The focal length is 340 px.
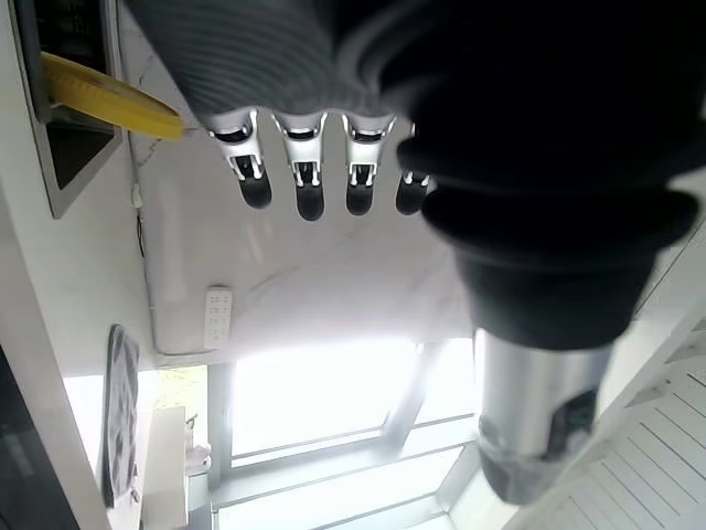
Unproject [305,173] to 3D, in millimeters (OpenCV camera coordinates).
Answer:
(-24, -49, 155)

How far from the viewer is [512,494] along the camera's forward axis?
0.088 m

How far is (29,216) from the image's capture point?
0.293 metres

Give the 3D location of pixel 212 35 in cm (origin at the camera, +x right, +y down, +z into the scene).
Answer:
(-2.6, -4.4, 6.2)

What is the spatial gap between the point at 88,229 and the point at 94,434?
273 millimetres

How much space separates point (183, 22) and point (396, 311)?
1.268 meters

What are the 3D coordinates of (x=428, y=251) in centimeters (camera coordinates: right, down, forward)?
(24.4, -11.0, 119.8)

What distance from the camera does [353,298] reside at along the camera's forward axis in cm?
119.0

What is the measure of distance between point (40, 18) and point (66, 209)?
0.349 m

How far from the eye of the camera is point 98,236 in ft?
1.644

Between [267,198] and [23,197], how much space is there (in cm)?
25.8

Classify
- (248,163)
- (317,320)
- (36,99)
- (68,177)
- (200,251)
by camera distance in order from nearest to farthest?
(248,163), (36,99), (68,177), (200,251), (317,320)

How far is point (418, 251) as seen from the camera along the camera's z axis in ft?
3.874

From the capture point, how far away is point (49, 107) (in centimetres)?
31.4

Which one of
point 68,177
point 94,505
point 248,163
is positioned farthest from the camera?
point 94,505

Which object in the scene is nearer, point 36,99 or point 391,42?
point 391,42

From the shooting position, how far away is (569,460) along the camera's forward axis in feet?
0.258

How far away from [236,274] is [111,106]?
62.9 centimetres

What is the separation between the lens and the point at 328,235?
102.1 cm

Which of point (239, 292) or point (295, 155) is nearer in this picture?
point (295, 155)

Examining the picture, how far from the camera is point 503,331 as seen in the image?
2.64 inches

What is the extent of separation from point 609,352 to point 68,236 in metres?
0.495

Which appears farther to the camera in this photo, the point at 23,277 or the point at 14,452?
the point at 14,452
